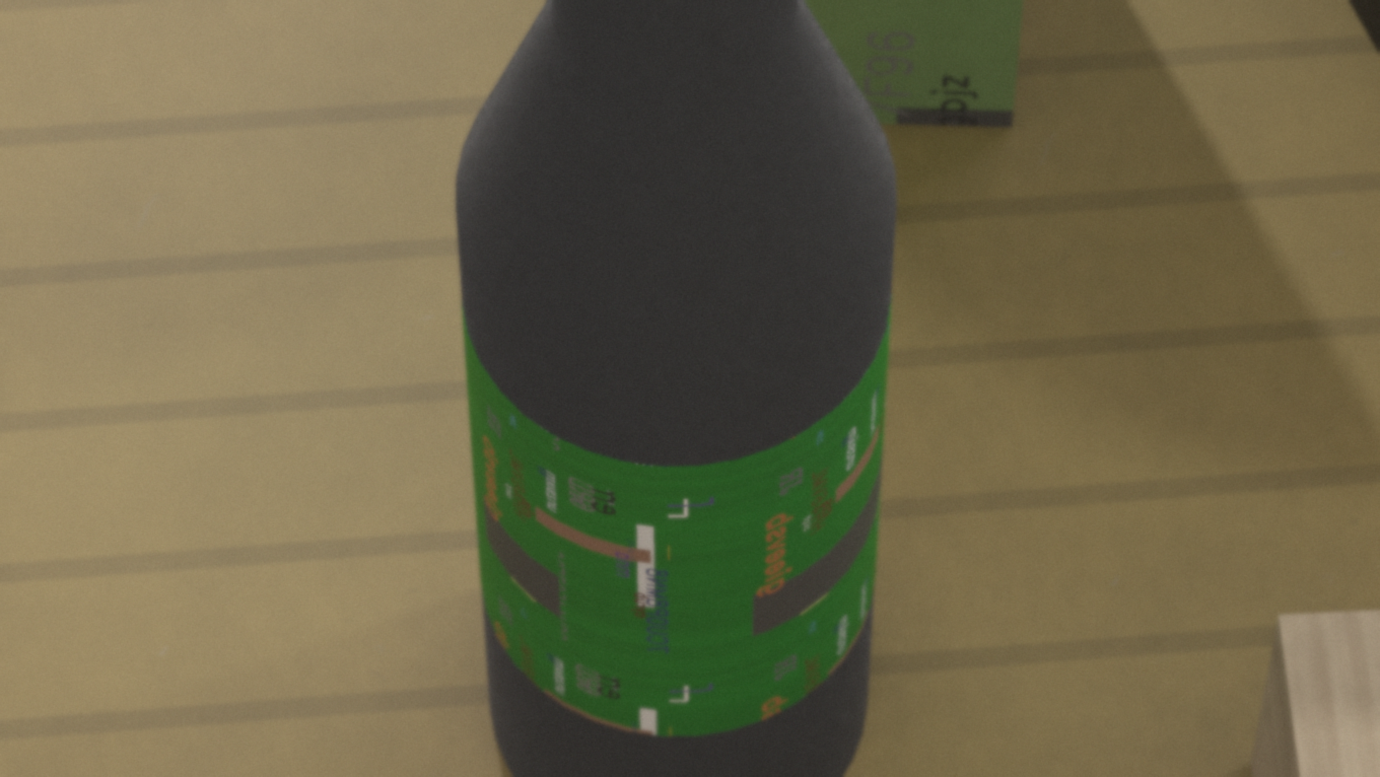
point (479, 166) vs point (46, 86) nearer: point (479, 166)
farther from viewpoint point (471, 294) vs point (951, 118): point (951, 118)
distance from camera to point (1328, 99): 87.3 centimetres
range point (928, 247) to point (947, 412): 3.3 centimetres
point (947, 412) camera depth: 83.8 centimetres
range point (46, 86) to point (471, 294): 20.0 centimetres
